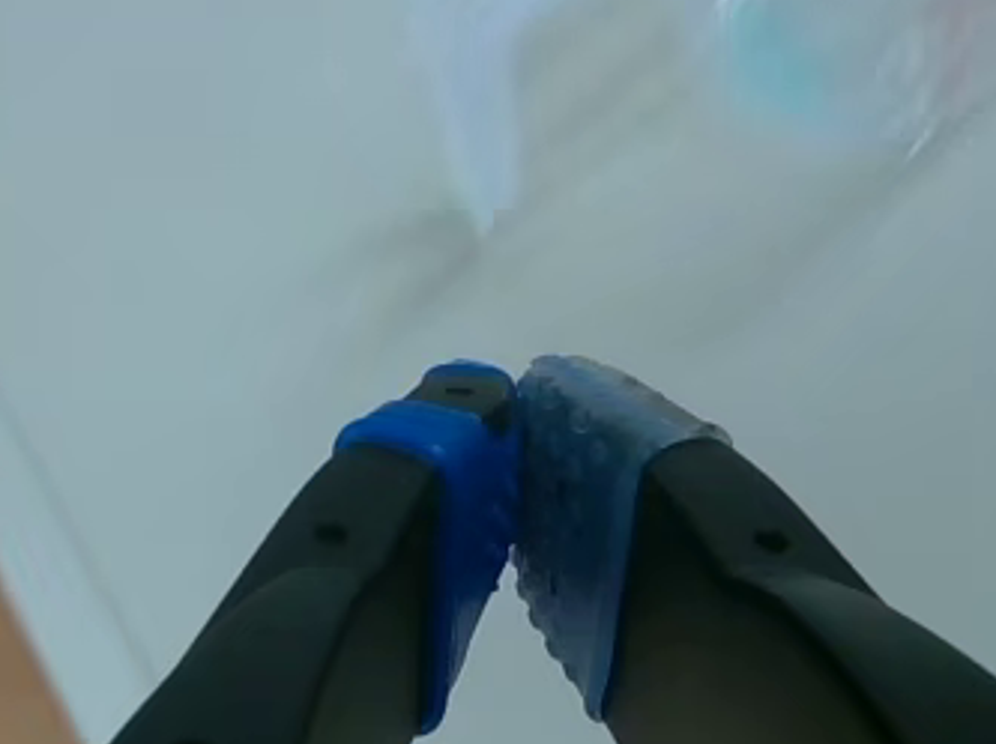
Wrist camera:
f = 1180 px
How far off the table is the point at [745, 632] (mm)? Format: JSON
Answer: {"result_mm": 152}
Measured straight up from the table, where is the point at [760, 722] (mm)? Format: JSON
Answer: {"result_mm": 152}
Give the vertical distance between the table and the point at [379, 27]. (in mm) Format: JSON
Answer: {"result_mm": 0}
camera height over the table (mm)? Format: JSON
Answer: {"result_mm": 242}
